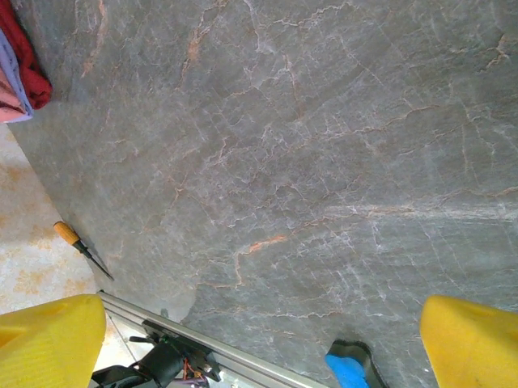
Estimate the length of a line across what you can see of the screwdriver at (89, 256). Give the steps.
Actual span ≈ 15.8 cm
Endpoints: (56, 222), (113, 280)
Span in pixels = √((113 − 56)² + (280 − 222)²) = 81 px
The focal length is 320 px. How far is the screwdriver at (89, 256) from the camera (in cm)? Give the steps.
Depth = focal length × actual span ÷ span in pixels = 320 × 15.8 ÷ 81 = 62.4 cm
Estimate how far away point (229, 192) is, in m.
0.290
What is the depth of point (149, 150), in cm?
33.6
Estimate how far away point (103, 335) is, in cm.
9.3
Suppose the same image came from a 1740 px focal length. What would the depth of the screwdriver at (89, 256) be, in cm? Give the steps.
Depth = focal length × actual span ÷ span in pixels = 1740 × 15.8 ÷ 81 = 339.4 cm
